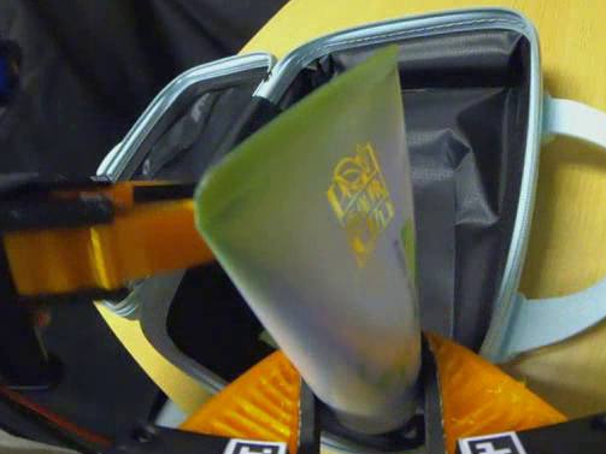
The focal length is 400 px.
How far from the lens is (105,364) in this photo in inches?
32.35

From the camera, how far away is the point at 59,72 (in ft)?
2.356

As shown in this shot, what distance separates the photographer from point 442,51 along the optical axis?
25.3 centimetres

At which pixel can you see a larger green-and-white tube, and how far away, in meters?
(330, 259), 0.072 meters

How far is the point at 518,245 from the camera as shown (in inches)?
6.33

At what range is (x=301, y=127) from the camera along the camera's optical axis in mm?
61

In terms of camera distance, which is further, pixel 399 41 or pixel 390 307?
pixel 399 41

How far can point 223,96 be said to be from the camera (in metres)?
0.401

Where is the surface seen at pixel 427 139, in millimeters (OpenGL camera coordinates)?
(97, 77, -284)

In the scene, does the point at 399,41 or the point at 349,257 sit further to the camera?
the point at 399,41

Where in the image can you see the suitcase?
(517, 90)

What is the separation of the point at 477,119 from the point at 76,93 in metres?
0.899

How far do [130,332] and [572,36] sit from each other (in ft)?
1.733

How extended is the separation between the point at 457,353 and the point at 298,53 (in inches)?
11.16

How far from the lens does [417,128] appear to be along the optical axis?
0.293m

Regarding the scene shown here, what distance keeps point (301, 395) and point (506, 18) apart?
279mm

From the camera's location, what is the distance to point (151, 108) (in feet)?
1.396

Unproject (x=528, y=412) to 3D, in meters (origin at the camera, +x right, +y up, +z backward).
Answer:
(0.057, -0.061, -0.082)

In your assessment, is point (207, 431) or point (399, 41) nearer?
point (207, 431)
